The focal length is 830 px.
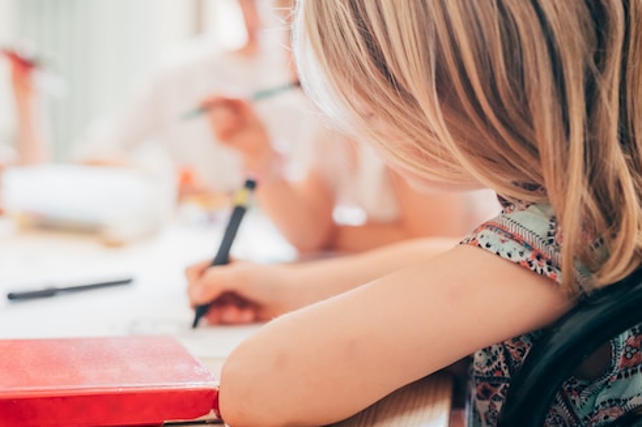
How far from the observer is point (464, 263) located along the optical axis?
0.48 metres

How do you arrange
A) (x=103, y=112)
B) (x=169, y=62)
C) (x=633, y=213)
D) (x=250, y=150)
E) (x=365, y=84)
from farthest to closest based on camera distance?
(x=103, y=112) → (x=169, y=62) → (x=250, y=150) → (x=365, y=84) → (x=633, y=213)

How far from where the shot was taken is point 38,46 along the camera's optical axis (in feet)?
9.22

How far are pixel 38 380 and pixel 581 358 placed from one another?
0.31m

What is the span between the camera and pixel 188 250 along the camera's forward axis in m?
1.12

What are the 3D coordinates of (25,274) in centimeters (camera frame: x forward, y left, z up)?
(92, 33, -7)

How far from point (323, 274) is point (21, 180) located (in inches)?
25.5

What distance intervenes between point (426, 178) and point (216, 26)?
2323 millimetres

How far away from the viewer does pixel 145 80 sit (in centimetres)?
221

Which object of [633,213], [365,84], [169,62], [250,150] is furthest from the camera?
[169,62]

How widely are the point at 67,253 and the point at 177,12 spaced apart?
187 cm

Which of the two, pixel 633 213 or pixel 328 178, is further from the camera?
pixel 328 178

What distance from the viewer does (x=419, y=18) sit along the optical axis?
1.70 feet

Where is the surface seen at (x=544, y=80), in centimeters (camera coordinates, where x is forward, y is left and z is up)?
(48, -13, 8)

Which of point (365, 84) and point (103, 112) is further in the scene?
point (103, 112)

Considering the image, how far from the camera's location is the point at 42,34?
281 cm

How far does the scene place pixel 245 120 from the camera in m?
1.17

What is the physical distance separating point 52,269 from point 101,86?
1.97m

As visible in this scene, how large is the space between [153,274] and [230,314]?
24 cm

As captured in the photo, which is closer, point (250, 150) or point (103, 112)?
point (250, 150)

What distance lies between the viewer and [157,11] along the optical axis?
2.76 m

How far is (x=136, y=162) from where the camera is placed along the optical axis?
1.78 m

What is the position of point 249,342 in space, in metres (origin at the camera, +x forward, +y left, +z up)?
(0.51, 0.04, -0.08)
